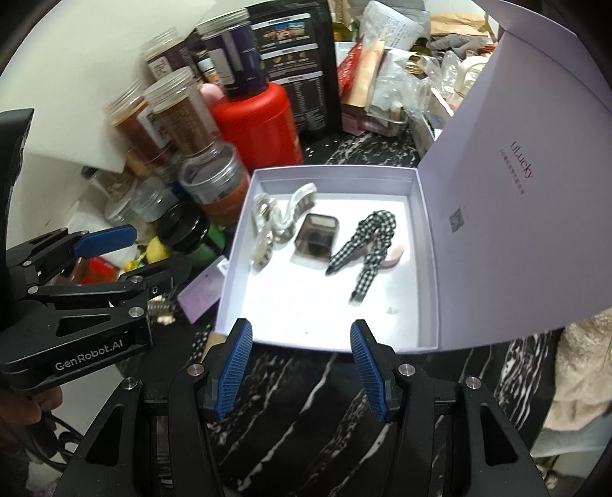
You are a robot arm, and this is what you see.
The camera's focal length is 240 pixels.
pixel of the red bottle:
(256,126)
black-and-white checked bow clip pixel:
(363,242)
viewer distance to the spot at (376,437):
19.8 cm
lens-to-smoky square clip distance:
27.0 cm
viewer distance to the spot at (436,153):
21.4 cm
